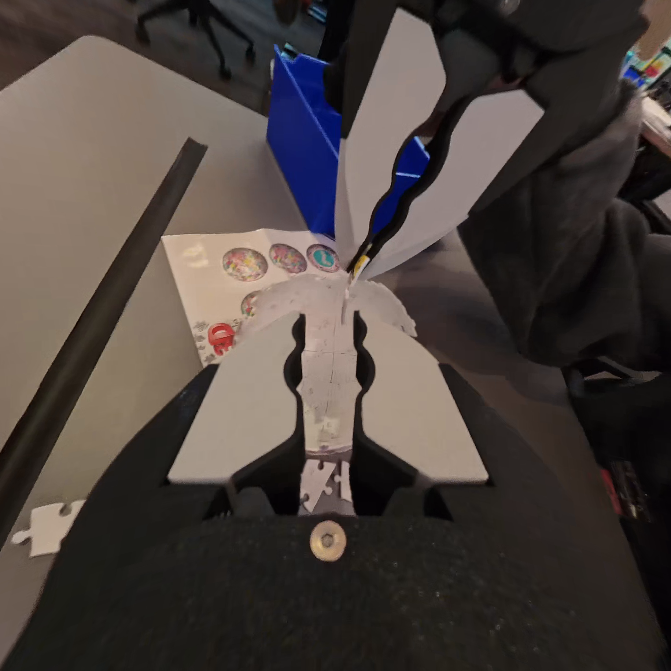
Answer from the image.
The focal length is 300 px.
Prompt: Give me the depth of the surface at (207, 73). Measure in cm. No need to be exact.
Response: 159 centimetres or so.

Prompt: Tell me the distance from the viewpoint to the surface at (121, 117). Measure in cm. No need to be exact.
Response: Roughly 33 centimetres.

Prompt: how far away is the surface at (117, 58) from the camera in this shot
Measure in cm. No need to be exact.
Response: It's roughly 37 centimetres from the lens.

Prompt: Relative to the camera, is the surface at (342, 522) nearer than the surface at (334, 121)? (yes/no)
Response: Yes.

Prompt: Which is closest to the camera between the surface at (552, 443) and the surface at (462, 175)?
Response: The closer one is the surface at (462, 175).

